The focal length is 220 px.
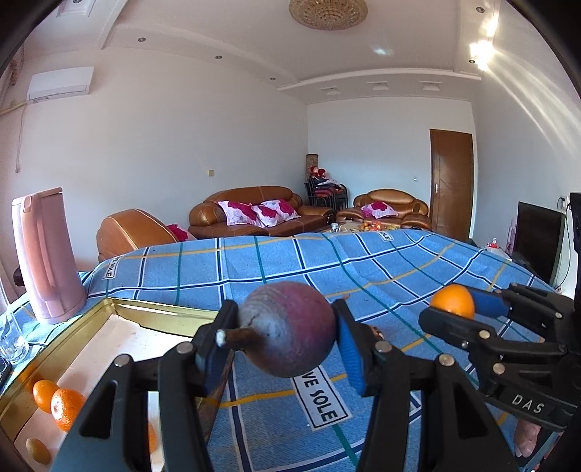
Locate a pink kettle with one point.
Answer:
(45, 254)

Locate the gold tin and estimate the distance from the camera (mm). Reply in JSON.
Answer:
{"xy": [160, 312], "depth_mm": 234}

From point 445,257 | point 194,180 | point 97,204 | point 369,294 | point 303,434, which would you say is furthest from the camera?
point 194,180

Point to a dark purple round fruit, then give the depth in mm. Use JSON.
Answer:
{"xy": [291, 327], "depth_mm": 88}

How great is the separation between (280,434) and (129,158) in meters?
2.624

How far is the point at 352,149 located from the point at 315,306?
4.576 meters

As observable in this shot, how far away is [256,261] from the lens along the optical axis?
1.354 feet

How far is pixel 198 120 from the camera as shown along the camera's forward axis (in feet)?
7.862

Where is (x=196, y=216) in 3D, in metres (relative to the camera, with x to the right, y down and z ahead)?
(-1.047, -0.380, 2.501)

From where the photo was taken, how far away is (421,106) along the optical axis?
2.959m

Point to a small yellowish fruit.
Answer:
[38, 450]

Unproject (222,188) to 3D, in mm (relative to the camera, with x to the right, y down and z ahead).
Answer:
(-863, -831, 2954)

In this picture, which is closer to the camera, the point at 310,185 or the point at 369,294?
the point at 369,294

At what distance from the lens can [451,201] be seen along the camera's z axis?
3202mm

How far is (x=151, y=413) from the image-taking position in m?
0.129

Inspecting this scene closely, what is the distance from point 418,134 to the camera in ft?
10.454

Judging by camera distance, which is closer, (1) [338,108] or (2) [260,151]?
(2) [260,151]

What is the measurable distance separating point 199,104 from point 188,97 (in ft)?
0.670

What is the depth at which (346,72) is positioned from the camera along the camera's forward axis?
2.748 meters

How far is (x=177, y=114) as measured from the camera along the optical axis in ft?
7.016

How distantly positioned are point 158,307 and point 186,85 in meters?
3.060
